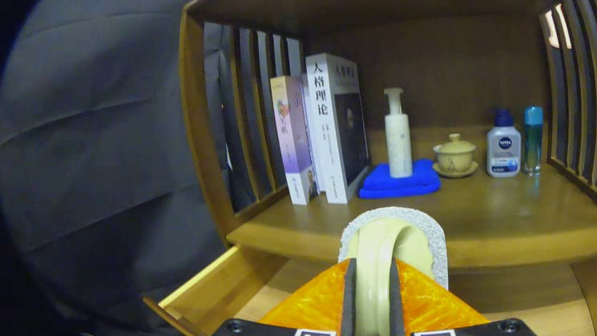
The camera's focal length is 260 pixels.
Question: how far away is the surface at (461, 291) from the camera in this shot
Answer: 26.4cm

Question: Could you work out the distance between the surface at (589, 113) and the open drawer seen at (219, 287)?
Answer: 59.9cm

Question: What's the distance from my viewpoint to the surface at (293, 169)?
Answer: 42.8cm

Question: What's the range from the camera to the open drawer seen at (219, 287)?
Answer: 32.5cm

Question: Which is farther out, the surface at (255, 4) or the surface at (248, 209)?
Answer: the surface at (248, 209)

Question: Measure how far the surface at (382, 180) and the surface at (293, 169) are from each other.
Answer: 14.6cm

